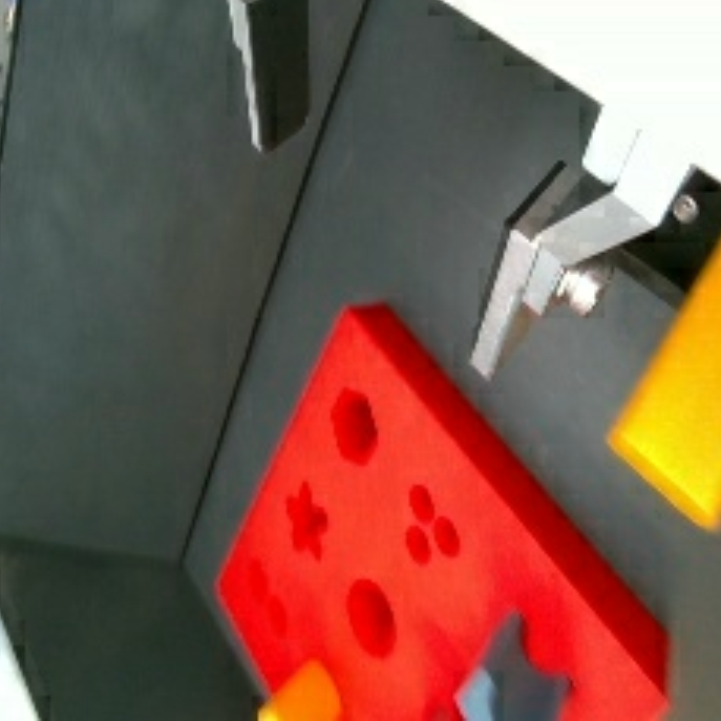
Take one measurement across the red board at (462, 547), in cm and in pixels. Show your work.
True size: about 17.5 cm
Endpoints: (326, 664), (536, 484)
Size in the image = sqrt((536 - 326)^2 + (664 - 484)^2) = 277 px
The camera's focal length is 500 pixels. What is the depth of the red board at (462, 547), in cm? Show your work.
Depth = focal length * true size / size in the image = 500 * 17.5 / 277 = 31.6 cm
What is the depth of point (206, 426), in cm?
46.2
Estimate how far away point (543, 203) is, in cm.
10.4
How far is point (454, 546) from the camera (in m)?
0.29
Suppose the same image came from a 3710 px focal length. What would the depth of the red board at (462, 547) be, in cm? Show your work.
Depth = focal length * true size / size in the image = 3710 * 17.5 / 277 = 234.4 cm
